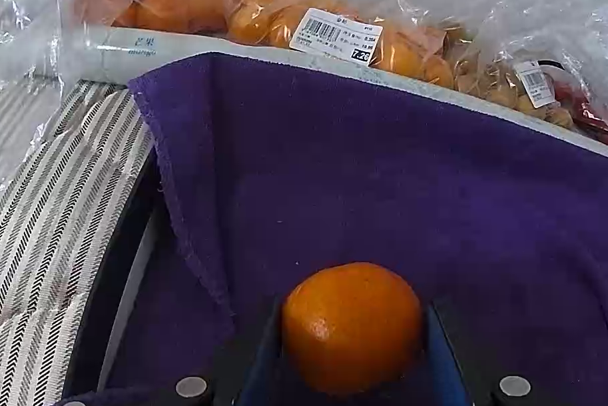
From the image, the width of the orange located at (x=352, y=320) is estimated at 3.9 cm.
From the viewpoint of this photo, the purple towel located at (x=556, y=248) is 20.6 cm away.
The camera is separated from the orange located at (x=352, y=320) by 9.8 cm.
